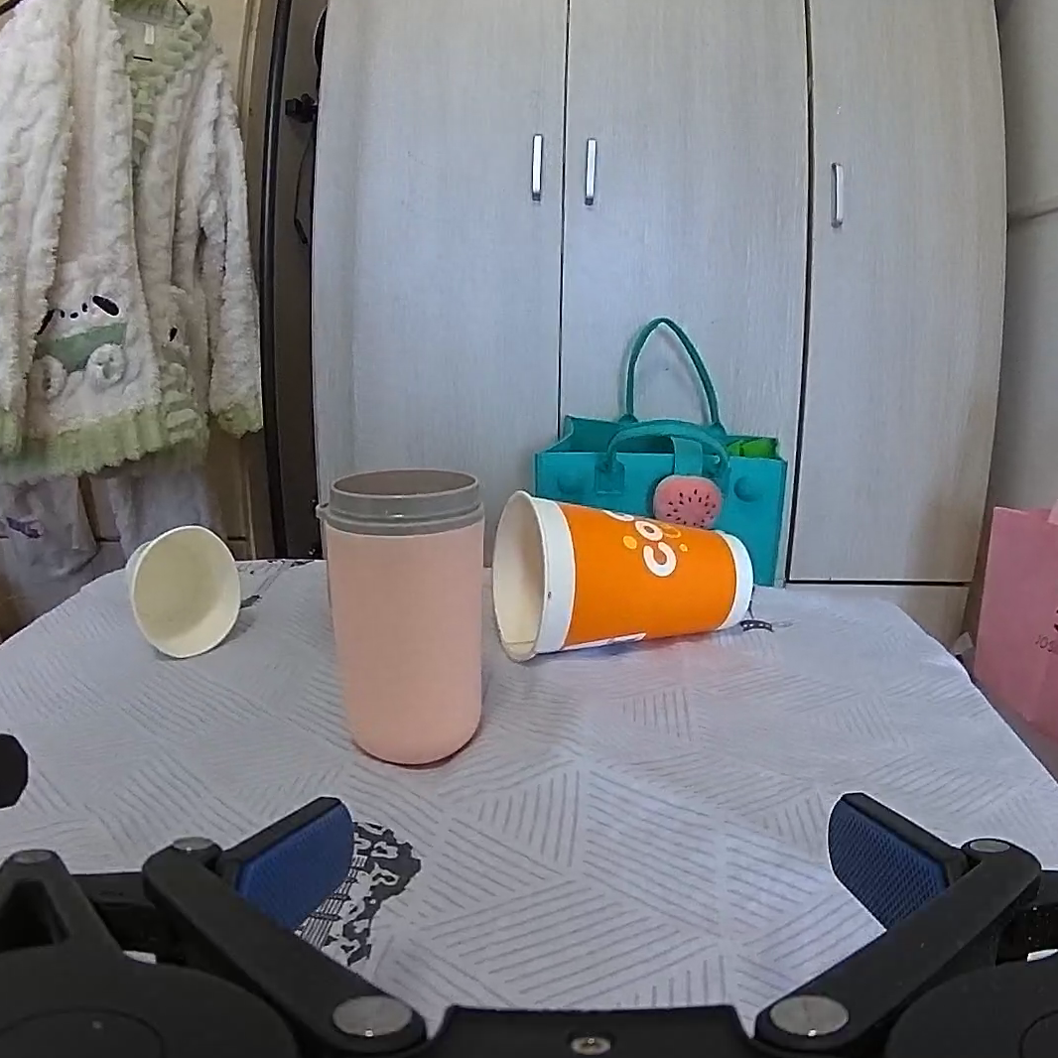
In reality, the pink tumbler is 0.058 m wide.
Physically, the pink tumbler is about 0.120 m in length.
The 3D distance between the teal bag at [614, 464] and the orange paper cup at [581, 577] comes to 0.480 m.
